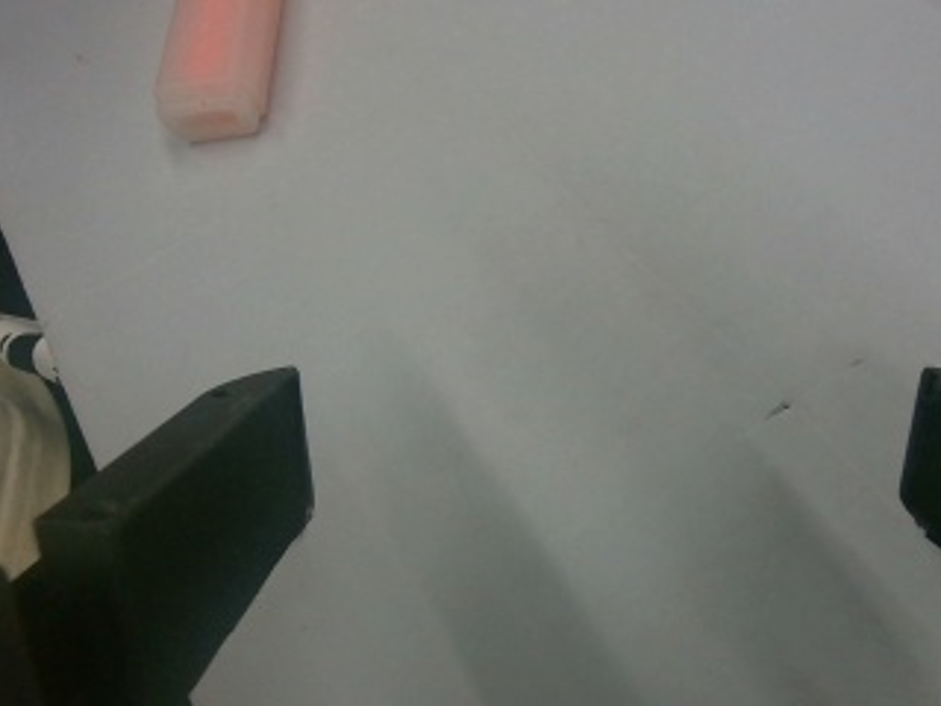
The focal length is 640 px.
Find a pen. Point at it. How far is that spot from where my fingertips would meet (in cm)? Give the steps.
Where the fingertips would meet: at (599, 389), depth ≈ 11.2 cm
Pen: at (224, 60), depth ≈ 16.6 cm
Forward = object depth - fingertip depth = 16.6 - 11.2 = 5.4 cm
Right of the fingertips ≈ -9.3 cm
Down from the fingertips ≈ -8.3 cm
Distance = √(forward² + right² + down²) = √(5.4² + (-9.3)² + (-8.3)²) = 13.6 cm
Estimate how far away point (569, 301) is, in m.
0.14
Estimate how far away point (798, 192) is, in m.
0.14
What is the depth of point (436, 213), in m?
0.15
